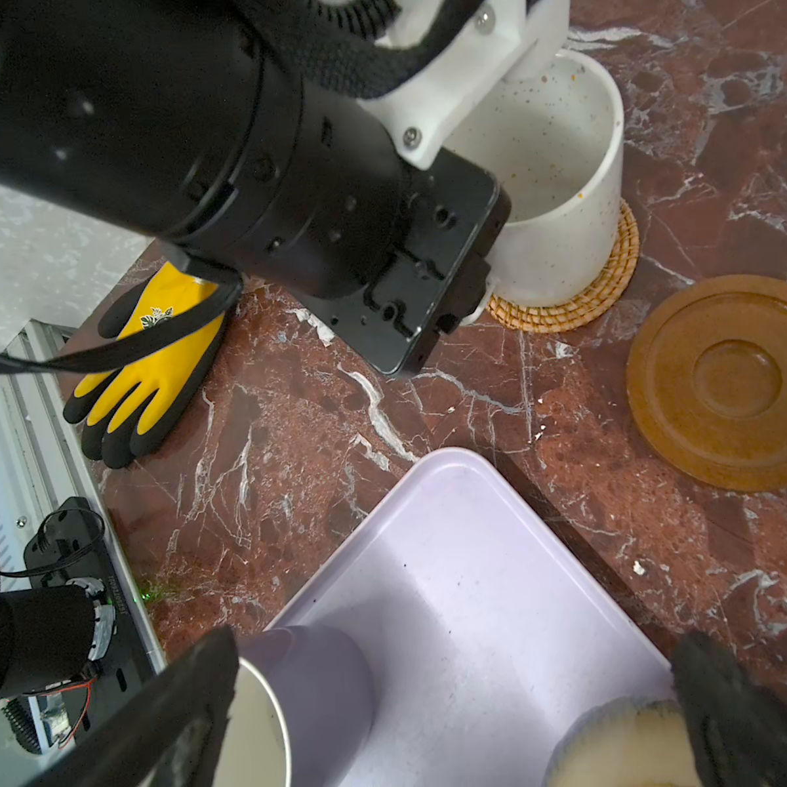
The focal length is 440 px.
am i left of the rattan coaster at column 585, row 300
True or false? true
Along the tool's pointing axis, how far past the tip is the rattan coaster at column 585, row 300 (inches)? 8.2 in
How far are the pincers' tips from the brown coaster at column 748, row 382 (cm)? 21.8 cm
